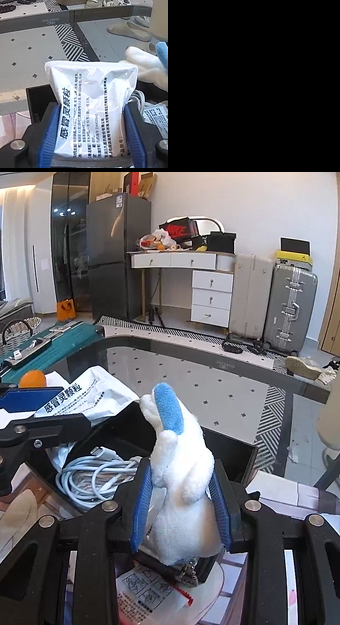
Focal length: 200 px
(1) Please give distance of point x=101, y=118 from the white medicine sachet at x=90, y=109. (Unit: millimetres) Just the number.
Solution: 9
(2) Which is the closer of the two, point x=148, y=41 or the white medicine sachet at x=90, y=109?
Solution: white medicine sachet at x=90, y=109
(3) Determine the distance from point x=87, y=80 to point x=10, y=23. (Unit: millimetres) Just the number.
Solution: 367
